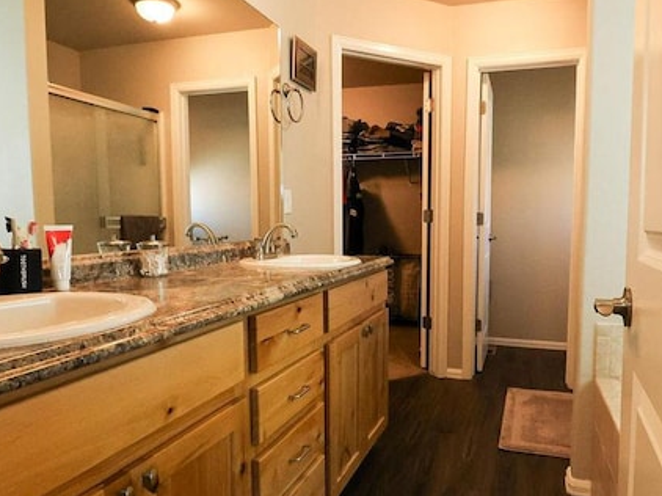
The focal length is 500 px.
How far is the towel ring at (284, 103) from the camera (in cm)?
234.6
